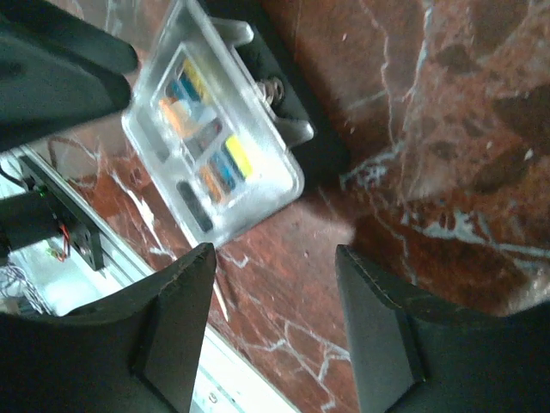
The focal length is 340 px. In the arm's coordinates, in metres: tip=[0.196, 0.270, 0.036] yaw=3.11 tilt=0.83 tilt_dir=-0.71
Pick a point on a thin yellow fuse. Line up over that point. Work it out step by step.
Thin yellow fuse: at (235, 150)
Spot straight below the gripper: (302, 228)
Offset right in the picture: about -0.005 m
Offset up in the picture: about 0.045 m
Picture right, in the arm's axes = (cos(yaw), sin(yaw)) = (cos(3.11), sin(3.11)) = (-1.000, 0.032)
Picture up, in the arm's axes = (-sin(yaw), cos(yaw)) = (-0.032, -1.000)
Move = offset right * picture right + offset up * picture up = -0.005 * (-1.000, 0.032) + 0.045 * (-0.032, -1.000) = (0.004, -0.045) m
Goal = tip + move = (0.196, 0.270) + (0.004, -0.045) = (0.200, 0.225) m
Distance to move = sqrt(0.004^2 + (-0.045)^2) = 0.045 m
Already lined up (within 0.02 m)? 0.045 >= 0.02, so no
